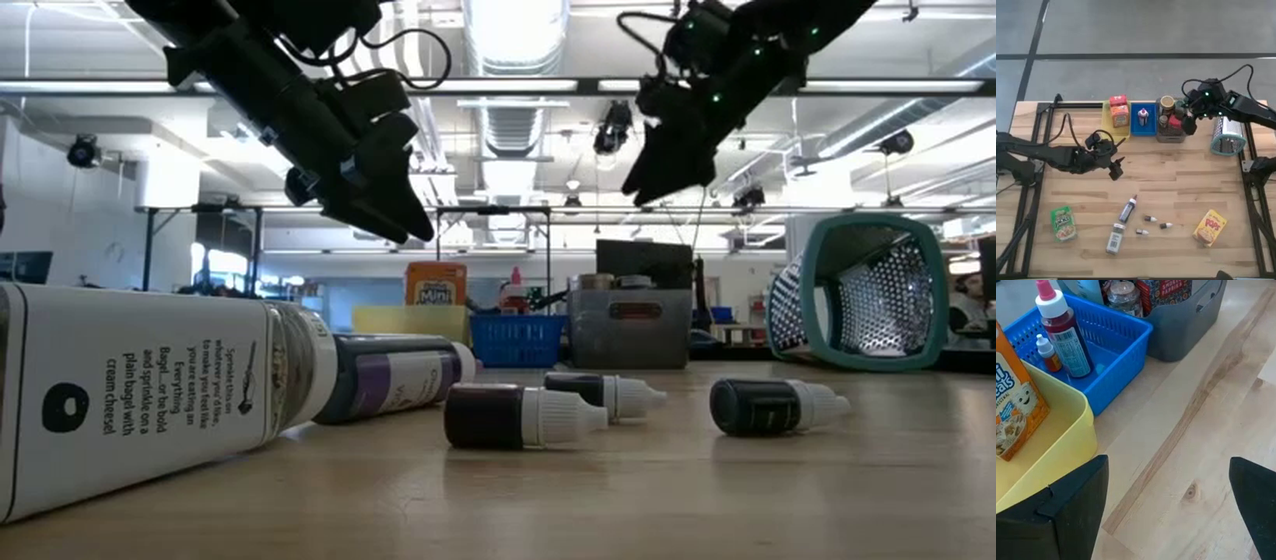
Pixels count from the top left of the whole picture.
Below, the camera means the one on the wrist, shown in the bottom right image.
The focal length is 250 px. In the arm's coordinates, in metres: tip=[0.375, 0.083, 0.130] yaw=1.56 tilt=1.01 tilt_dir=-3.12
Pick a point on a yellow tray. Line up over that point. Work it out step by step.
Yellow tray: pixel (1063, 448)
Spot straight below the gripper: (1167, 536)
Offset right in the image ≈ -0.078 m
Offset up in the image ≈ 0.051 m
Image right, in the arm's axes = (cos(yaw), sin(yaw)) = (cos(1.56), sin(1.56)) = (0.011, 1.000)
Image up, in the arm's axes = (-sin(yaw), cos(yaw)) = (-1.000, 0.011)
Move = offset right × image right + offset up × image up = -0.078 × (0.011, 1.000) + 0.051 × (-1.000, 0.011) = (-0.052, -0.077) m
Target = tip + move = (0.375, 0.083) + (-0.052, -0.077) = (0.323, 0.006) m
Distance to move = √((-0.052)² + (-0.077)²) = 0.093 m
Already lined up (within 0.02 m)? 0.093 ≥ 0.02, so no
